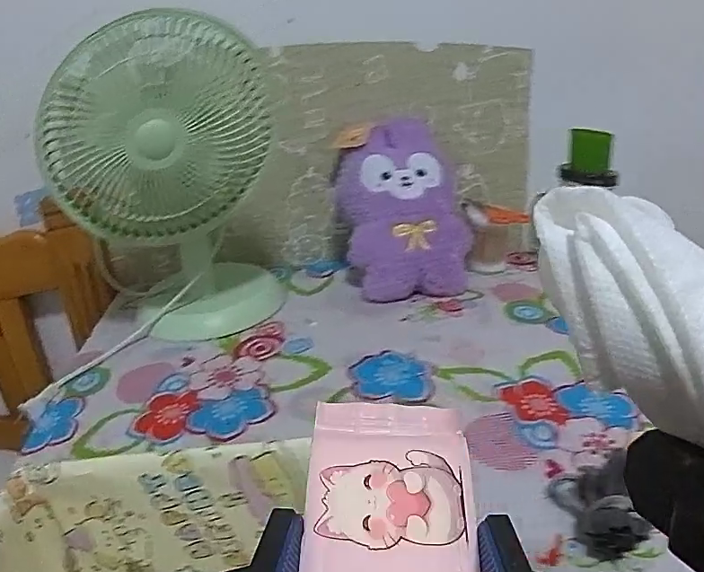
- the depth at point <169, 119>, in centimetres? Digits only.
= 42.6
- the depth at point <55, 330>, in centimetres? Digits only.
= 70.5
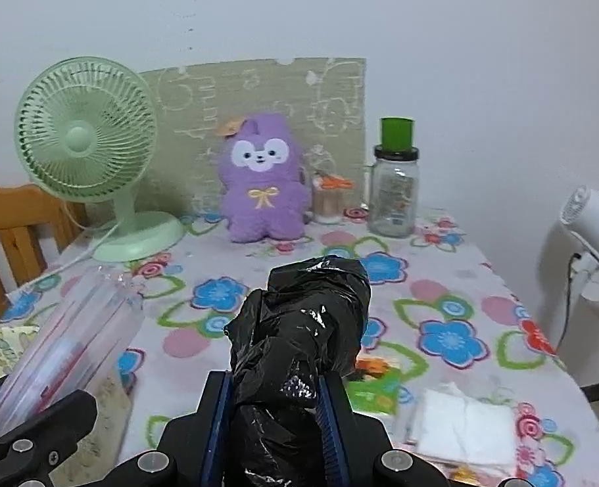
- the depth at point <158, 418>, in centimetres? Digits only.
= 31.8
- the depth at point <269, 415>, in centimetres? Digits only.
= 9.6
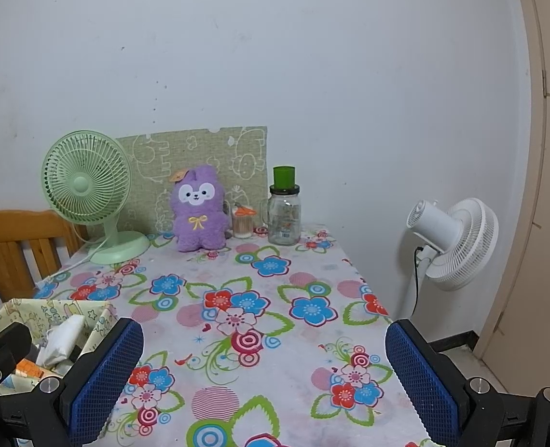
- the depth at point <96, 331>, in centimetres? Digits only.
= 27.9
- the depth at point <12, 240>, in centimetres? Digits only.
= 70.5
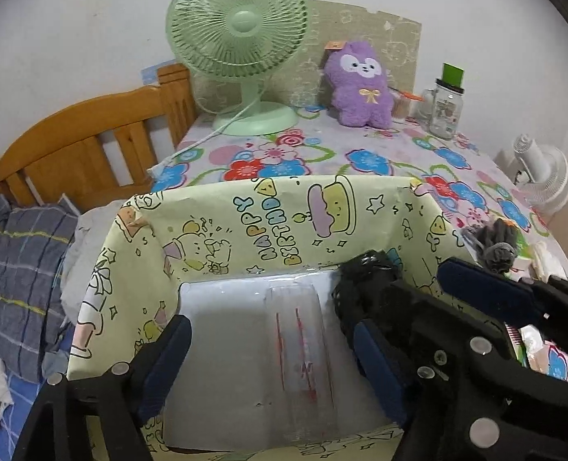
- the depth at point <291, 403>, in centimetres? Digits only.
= 12.8
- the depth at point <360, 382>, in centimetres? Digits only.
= 13.3
